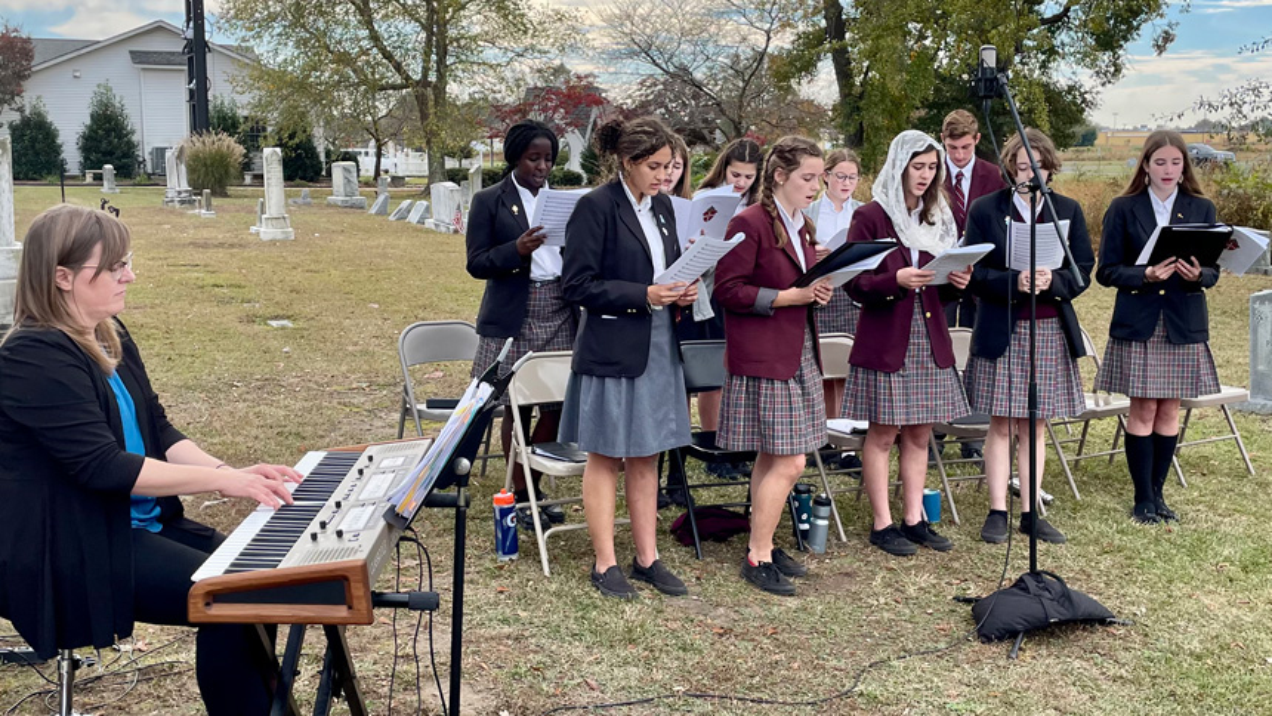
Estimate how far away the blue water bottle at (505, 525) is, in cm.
520.3
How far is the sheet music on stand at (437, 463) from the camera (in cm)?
265.6
